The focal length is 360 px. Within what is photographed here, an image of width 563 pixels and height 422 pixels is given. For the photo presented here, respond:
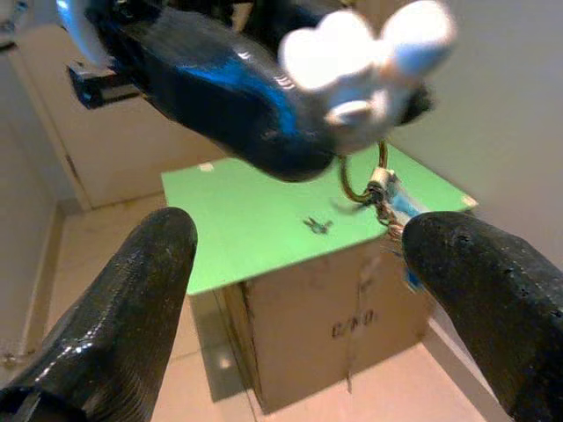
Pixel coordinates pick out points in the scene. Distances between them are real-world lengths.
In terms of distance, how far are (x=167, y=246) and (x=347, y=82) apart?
0.196 ft

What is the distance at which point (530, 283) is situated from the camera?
0.063 metres

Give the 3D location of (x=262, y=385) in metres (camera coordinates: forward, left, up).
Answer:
(0.808, 0.044, -0.412)

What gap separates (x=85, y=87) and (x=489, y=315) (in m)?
0.141

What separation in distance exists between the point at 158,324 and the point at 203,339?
3.504 feet

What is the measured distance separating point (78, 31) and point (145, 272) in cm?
9.5

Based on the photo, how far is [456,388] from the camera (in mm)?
885

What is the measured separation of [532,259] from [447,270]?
0.018m

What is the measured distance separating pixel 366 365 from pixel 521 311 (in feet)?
3.129

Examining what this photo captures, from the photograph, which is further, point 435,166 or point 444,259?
point 435,166

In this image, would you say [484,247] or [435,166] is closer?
[484,247]

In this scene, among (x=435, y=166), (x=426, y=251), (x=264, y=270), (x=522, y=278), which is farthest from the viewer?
(x=435, y=166)

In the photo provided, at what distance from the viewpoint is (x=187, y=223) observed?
9.5 cm

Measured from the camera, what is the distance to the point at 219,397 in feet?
3.007

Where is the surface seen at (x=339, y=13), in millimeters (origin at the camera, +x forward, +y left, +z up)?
(97, -16, 54)

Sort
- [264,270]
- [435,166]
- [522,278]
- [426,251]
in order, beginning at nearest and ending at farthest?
[522,278] → [426,251] → [264,270] → [435,166]

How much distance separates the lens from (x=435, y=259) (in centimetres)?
8.7

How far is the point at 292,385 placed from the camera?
2.781ft

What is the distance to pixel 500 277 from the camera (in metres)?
0.068

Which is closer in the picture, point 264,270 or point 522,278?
point 522,278

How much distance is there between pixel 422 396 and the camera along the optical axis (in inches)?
34.51

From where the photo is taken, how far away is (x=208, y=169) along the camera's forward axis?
3.051ft

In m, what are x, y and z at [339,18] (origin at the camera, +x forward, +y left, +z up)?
(0.094, -0.016, 0.051)
